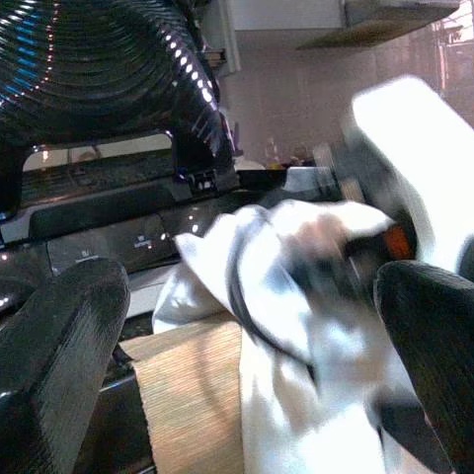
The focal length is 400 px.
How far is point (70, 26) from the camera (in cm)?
50.5
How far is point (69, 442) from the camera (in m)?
0.07
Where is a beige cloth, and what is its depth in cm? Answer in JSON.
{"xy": [187, 365], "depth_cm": 21.9}
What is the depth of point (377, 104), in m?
0.13
